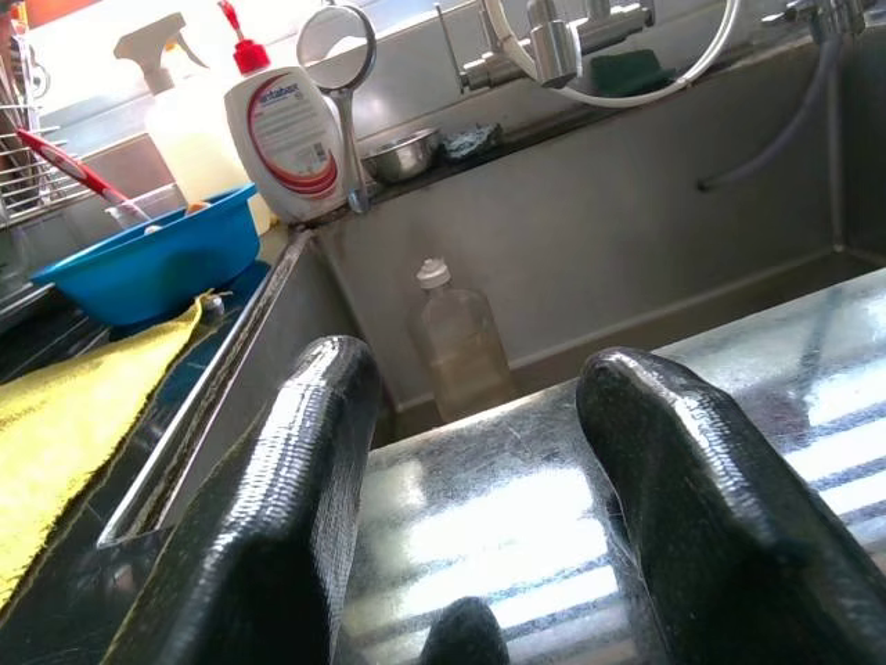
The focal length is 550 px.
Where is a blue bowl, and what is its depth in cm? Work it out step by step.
Location: (133, 277)
Edge pixels: (75, 301), (253, 229)
Apparent size = √((253 − 75)² + (301 − 229)²) = 192 px
Actual size ≈ 13.3 cm
Distance from the camera = focal length × actual size / apparent size = 550 × 13.3 / 192 = 38.1 cm
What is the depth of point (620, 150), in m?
0.558
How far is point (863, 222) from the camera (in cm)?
57.0
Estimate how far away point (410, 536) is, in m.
0.116
